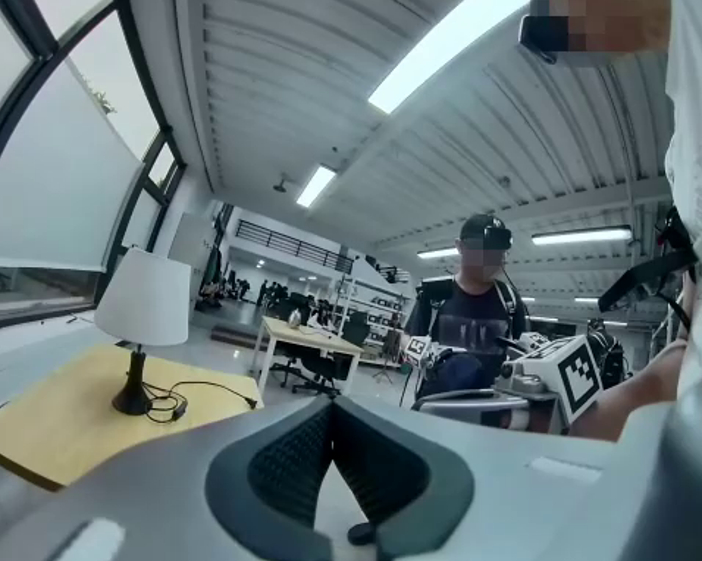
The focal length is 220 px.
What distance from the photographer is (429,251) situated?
397.9cm

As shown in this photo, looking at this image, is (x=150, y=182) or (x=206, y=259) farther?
(x=206, y=259)

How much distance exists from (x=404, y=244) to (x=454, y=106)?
295.0 cm

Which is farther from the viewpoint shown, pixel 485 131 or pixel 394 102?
pixel 485 131

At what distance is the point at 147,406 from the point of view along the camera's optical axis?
1.133ft

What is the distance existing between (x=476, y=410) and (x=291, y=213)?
183.85 inches

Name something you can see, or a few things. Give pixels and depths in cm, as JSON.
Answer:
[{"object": "lamp", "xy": [146, 301], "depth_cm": 31.2}]

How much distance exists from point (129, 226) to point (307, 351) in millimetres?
2622

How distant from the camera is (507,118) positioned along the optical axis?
140.9cm

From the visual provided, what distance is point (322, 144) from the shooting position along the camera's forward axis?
237.4 cm

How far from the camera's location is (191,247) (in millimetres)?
2664

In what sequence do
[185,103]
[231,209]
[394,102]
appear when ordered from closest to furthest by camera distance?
[394,102] < [185,103] < [231,209]

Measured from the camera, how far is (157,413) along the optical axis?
1.162ft

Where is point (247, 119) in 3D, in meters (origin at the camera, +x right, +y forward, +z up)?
(-1.148, 2.079, 1.880)

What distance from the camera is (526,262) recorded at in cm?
384.4

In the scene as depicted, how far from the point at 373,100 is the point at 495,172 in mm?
1577

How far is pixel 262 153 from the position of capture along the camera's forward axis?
8.916ft

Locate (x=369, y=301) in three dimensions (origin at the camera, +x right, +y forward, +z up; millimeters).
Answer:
(379, 4535, -436)
